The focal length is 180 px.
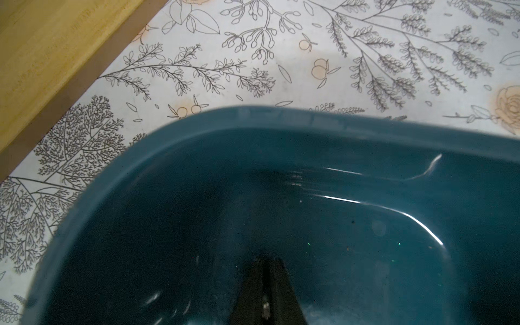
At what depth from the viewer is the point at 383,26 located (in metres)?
0.116

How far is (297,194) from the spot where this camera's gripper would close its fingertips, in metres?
0.041

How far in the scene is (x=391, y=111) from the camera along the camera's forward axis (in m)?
0.108

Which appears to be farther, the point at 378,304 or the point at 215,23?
the point at 215,23

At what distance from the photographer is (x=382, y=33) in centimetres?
11.5

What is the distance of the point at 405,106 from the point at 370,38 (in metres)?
0.046

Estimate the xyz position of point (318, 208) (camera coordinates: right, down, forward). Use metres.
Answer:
(0.033, 0.025, 0.106)

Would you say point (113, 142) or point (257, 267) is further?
point (113, 142)

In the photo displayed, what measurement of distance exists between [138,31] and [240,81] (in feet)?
0.249

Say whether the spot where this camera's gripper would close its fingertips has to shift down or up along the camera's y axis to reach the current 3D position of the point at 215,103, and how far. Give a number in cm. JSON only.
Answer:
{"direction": "up", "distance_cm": 8.5}

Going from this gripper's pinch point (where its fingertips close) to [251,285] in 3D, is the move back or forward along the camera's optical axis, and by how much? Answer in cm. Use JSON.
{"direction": "back", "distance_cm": 2.3}

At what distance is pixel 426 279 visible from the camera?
0.097m

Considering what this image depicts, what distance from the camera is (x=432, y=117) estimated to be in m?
0.106

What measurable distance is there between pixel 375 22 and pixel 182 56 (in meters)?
0.125

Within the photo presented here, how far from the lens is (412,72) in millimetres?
111

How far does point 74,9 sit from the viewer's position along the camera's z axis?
0.367 feet

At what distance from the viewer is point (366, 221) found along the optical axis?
103 millimetres

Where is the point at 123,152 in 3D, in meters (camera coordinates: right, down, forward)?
(-0.083, -0.006, 0.110)

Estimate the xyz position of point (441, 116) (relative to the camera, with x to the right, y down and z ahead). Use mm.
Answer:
(105, -26, 106)

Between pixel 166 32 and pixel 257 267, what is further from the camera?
pixel 166 32

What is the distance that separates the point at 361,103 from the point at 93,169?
16.6 cm

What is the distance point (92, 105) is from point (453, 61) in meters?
0.225

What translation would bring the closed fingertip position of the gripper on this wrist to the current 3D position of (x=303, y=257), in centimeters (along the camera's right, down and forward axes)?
(2.3, -0.1, 0.6)

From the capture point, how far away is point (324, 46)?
4.54 inches

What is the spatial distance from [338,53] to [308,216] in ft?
0.314
